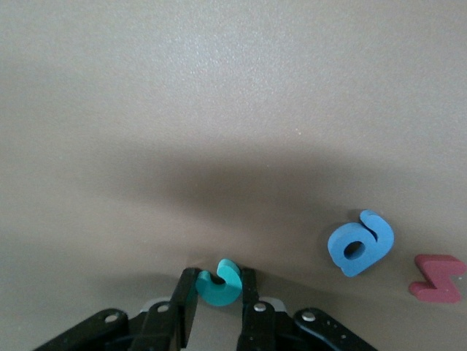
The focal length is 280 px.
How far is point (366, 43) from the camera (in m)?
0.13
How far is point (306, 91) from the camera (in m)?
0.14
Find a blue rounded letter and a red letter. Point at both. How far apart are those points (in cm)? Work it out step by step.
Blue rounded letter: pixel (360, 244), depth ≈ 14.9 cm
Red letter: pixel (437, 278), depth ≈ 14.6 cm
Gap in the image plane ≈ 4.3 cm
Depth gap = 14.9 − 14.6 = 0.3 cm
Total distance = √(gap in the image plane² + depth gap²) = √(4.3² + 0.3²) = 4.3 cm
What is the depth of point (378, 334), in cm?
16.5
